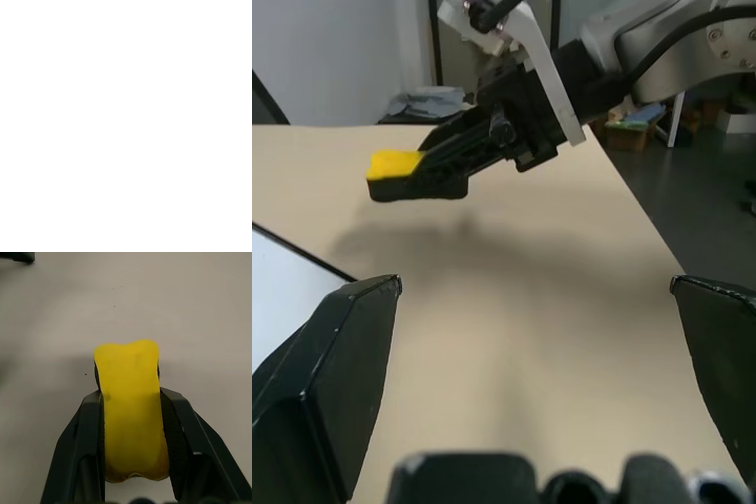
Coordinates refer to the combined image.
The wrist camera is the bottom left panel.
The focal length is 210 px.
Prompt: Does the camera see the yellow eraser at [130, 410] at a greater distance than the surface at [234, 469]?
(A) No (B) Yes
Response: (B)

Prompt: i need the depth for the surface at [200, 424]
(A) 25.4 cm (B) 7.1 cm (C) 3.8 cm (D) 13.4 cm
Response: (B)

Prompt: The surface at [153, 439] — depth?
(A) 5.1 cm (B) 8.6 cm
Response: (B)

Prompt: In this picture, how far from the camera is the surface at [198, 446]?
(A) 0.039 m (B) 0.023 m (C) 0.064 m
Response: (C)

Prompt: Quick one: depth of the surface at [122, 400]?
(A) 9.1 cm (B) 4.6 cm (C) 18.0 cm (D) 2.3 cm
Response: (A)

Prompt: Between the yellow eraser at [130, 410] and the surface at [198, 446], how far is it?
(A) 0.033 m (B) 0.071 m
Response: (A)

